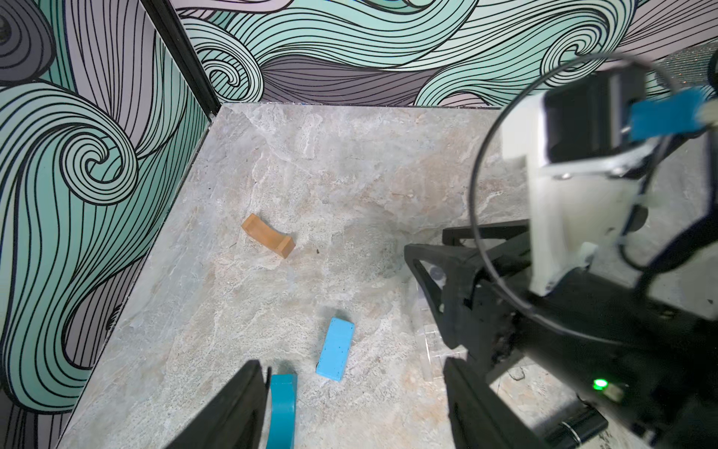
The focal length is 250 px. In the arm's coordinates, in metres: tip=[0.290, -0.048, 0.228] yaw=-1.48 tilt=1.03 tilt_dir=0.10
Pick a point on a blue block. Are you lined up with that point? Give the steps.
Blue block: at (337, 342)
Going straight down, the gripper lands at: (358, 388)
Gap right in the picture ~ -0.022 m
Gap up in the picture ~ 0.040 m
Picture right, in the arm's axes = (cos(yaw), sin(yaw)) = (cos(-1.48), sin(-1.48)) = (0.091, -0.996)
Picture up, in the arm's axes = (-sin(yaw), cos(yaw)) = (0.996, 0.091)
Move = gap right * picture right + gap up * picture up = -0.022 * (0.091, -0.996) + 0.040 * (0.996, 0.091) = (0.038, 0.026) m
Goal = tip + move = (0.290, -0.048) + (0.038, 0.026) = (0.328, -0.022) m
Length of the move = sqrt(0.038**2 + 0.026**2) = 0.046 m
Lined up (within 0.02 m)? 0.046 >= 0.02, so no
